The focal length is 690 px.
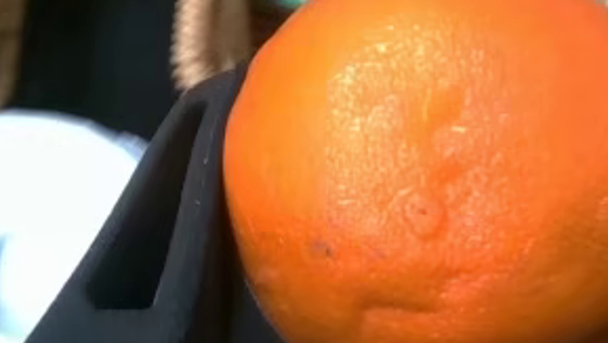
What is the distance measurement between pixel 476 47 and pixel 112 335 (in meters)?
0.056

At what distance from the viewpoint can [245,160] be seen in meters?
0.097

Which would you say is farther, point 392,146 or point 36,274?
point 36,274

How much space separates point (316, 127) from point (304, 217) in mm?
11

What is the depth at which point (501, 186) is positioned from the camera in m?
0.079

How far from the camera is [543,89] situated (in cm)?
8.2

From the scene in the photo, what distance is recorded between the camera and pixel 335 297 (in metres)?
0.087

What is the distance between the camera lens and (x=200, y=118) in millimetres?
115

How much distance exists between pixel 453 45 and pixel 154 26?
187 mm

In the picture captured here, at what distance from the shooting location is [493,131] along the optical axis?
80mm

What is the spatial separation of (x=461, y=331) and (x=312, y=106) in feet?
0.110

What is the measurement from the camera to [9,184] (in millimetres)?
222

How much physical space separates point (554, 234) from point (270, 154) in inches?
1.49

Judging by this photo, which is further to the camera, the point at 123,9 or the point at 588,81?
the point at 123,9

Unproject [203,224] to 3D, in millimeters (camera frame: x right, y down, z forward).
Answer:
(-13, 7, 97)

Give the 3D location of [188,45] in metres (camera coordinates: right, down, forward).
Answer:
(-0.030, -0.033, 0.184)

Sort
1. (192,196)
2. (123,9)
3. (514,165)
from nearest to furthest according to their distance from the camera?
(514,165)
(192,196)
(123,9)

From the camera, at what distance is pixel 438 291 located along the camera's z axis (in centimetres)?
8.1

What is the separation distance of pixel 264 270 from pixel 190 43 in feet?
0.339

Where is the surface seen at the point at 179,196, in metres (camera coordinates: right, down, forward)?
(-0.018, 0.004, 0.105)

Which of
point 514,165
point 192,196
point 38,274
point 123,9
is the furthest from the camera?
point 123,9

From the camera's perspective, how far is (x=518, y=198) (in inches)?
3.11

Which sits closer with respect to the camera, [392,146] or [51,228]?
[392,146]
